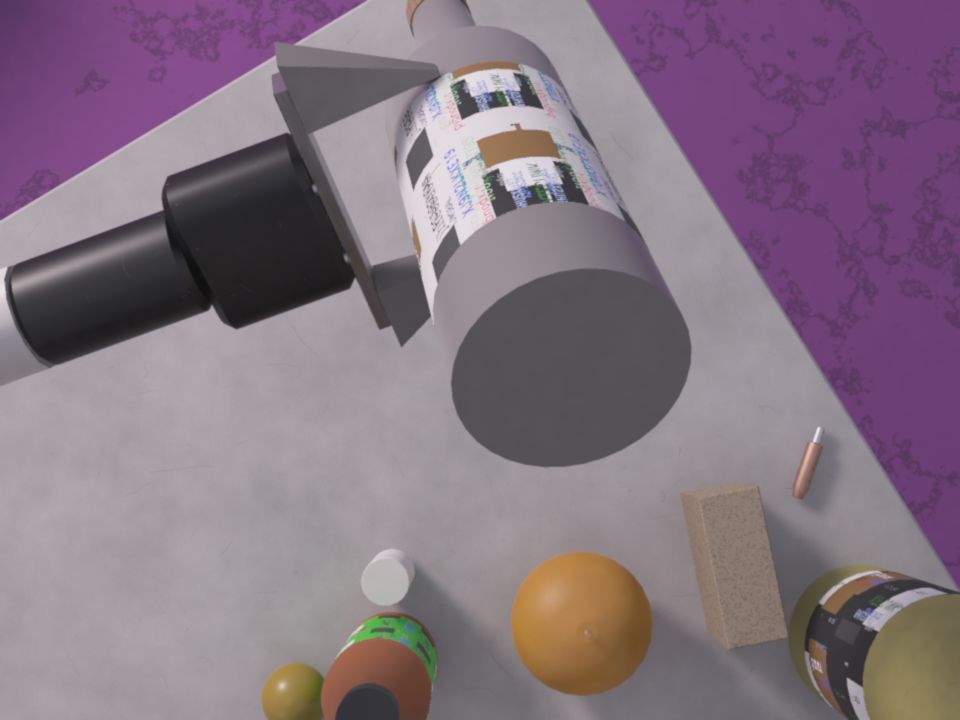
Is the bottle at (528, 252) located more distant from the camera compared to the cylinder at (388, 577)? No.
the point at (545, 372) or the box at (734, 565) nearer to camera The point at (545, 372).
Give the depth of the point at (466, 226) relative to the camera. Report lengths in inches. 16.9 inches.
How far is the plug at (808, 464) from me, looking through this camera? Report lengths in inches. 31.5 inches.
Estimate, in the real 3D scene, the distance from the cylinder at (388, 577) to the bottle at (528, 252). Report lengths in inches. 15.0 inches.
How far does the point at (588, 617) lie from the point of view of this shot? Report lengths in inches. 28.7 inches.
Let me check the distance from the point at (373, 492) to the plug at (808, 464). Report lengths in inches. 10.3 inches.
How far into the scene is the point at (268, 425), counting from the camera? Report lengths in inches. 31.9 inches.
